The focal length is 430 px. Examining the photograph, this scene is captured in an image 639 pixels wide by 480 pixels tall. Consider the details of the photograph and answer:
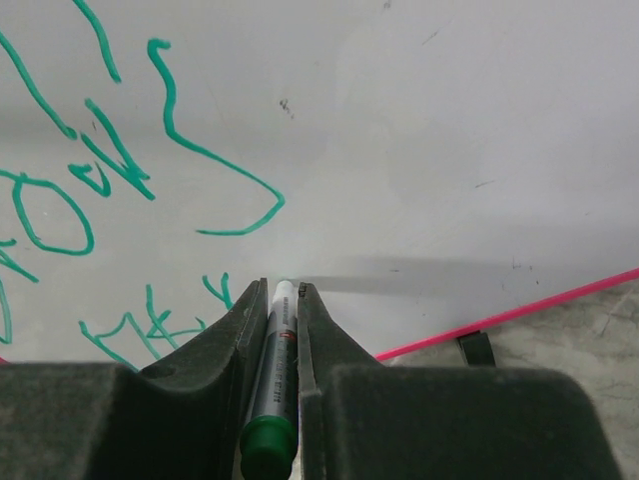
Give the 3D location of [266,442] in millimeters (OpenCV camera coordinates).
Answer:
(-9, 36, 76)

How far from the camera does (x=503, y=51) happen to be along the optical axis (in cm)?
14.2

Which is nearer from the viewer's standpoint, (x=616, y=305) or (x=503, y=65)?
(x=503, y=65)

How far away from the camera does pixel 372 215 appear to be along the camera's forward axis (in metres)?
0.18

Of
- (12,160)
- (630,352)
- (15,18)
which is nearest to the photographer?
(15,18)

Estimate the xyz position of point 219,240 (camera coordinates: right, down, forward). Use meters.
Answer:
(-0.043, 0.000, 0.183)

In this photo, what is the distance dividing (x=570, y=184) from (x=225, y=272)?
0.15 m

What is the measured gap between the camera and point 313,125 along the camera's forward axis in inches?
6.06

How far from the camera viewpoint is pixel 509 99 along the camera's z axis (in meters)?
0.15

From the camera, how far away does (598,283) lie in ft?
0.69

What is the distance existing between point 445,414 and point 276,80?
0.433ft

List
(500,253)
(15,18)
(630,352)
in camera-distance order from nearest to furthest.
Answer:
1. (15,18)
2. (500,253)
3. (630,352)

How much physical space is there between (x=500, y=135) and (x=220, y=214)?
11.1 centimetres

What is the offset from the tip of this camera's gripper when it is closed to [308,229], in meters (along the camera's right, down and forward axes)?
(0.007, -0.022, 0.033)

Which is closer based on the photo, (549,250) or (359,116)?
(359,116)

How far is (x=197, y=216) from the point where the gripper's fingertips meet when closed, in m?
0.05

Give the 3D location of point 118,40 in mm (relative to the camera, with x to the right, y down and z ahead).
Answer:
(-64, -63, 133)

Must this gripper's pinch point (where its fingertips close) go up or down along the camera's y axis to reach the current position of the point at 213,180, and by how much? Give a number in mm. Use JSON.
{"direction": "up", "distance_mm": 41}

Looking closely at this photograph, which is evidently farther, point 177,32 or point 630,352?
point 630,352

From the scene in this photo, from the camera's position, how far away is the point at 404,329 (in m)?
0.22

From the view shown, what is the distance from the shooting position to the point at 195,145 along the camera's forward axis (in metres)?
0.16

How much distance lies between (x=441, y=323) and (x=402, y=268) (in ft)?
0.15

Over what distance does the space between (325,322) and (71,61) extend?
0.384 ft

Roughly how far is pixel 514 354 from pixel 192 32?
0.22 metres

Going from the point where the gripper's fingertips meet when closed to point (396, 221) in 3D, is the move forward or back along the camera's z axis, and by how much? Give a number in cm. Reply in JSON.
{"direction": "forward", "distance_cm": 3.3}

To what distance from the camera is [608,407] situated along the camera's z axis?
0.724 feet

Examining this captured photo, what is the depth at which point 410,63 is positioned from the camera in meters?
0.14
